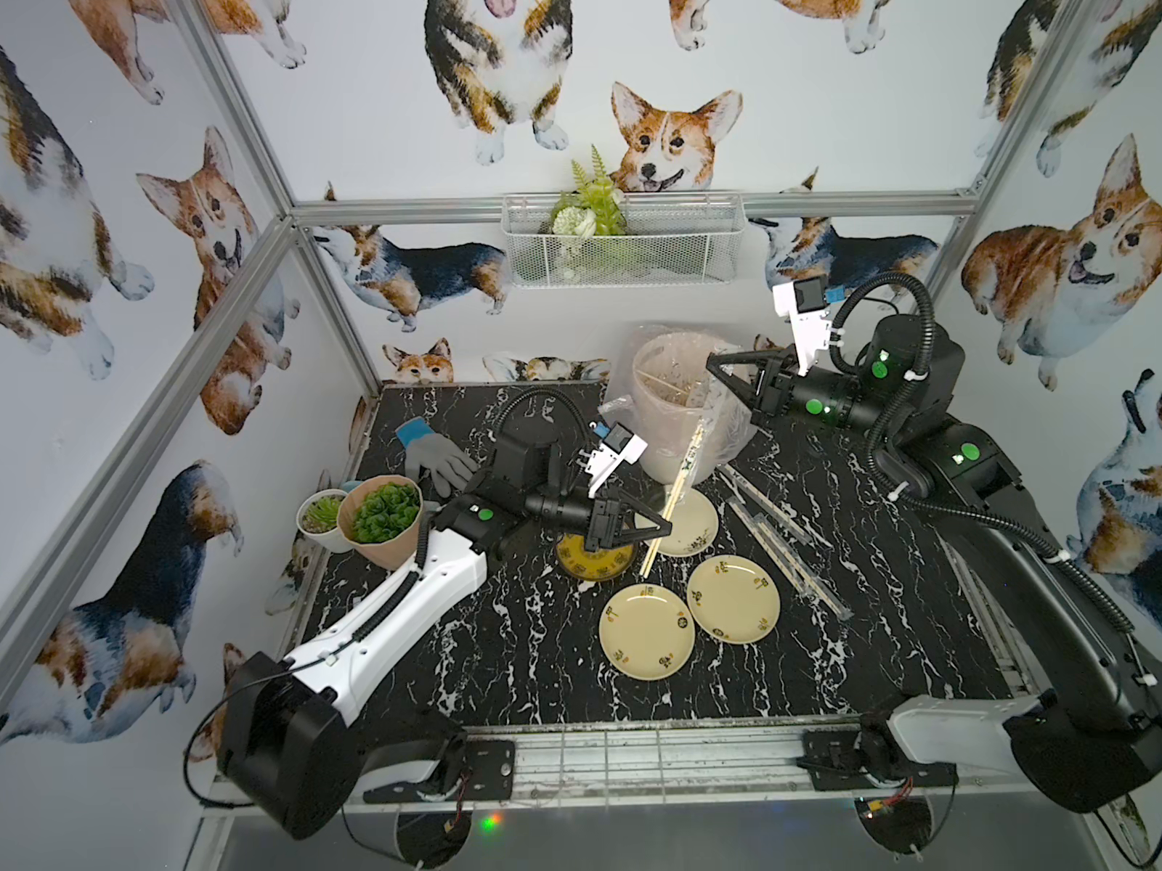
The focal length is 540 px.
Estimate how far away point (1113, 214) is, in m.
0.730
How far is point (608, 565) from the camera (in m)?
0.951
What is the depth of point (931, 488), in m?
0.453
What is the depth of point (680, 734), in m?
0.796
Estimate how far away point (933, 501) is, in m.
0.460
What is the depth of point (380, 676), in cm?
46.3
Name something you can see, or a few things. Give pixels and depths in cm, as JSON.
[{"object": "white pot green plant", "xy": [317, 512], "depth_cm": 89.5}, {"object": "artificial fern with flower", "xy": [590, 229], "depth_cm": 83.1}, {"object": "grey blue work glove", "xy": [423, 448], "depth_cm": 113.7}]
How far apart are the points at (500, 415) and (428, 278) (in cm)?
31.4
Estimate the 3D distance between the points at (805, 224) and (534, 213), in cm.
50.2
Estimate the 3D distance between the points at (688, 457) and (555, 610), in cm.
41.6
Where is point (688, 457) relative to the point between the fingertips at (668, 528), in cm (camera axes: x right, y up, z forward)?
2.3, 8.6, -0.9
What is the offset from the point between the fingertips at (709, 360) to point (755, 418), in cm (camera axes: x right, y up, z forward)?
3.6, -6.6, -5.7
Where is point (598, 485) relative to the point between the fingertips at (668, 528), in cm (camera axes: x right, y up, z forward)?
-8.4, 5.4, -3.0
